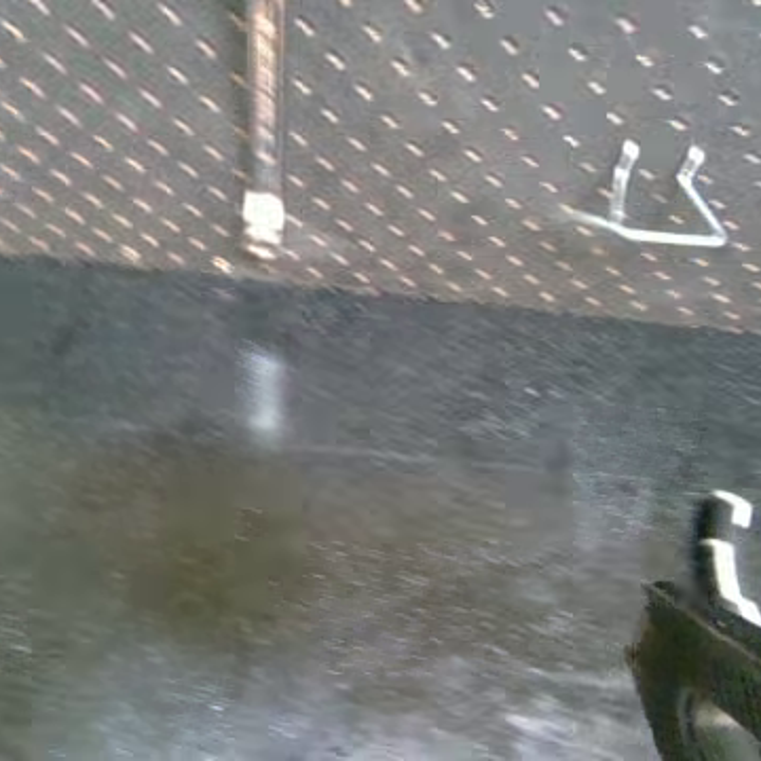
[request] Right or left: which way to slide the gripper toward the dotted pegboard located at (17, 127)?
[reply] left
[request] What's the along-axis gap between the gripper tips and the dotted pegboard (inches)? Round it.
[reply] 10 inches
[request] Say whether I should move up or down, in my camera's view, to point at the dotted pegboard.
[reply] up
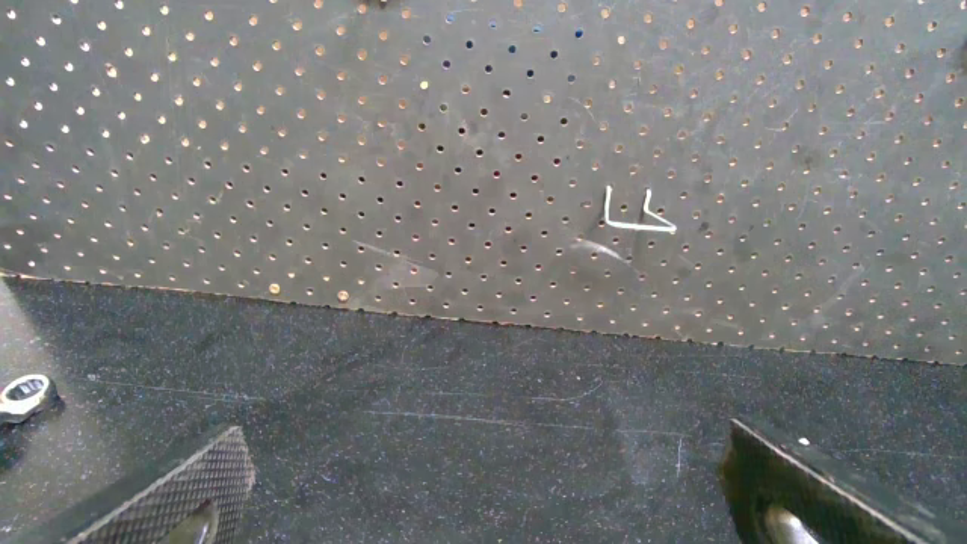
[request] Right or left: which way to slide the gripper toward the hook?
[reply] right
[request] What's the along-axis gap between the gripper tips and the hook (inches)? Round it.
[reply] 9 inches
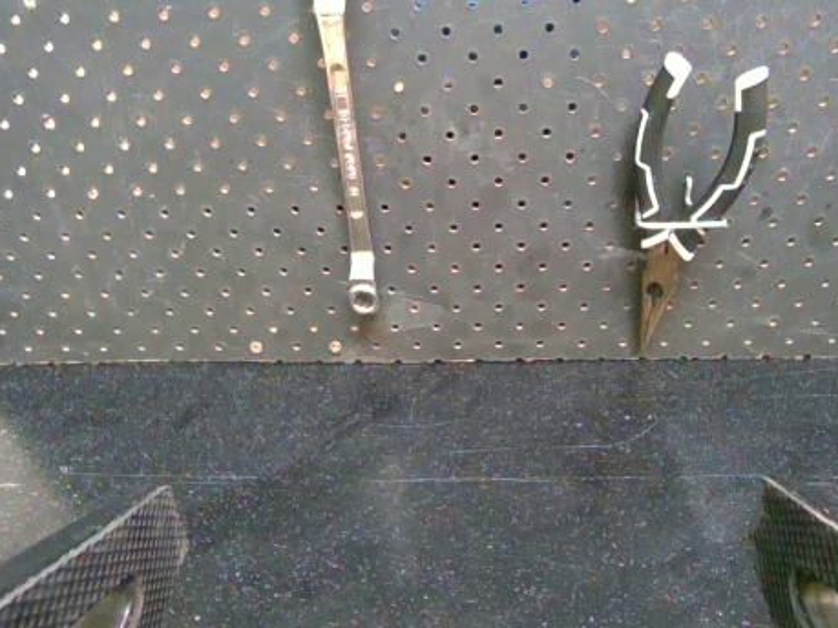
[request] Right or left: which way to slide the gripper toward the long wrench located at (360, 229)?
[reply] left
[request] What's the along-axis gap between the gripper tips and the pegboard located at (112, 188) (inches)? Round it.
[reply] 10 inches
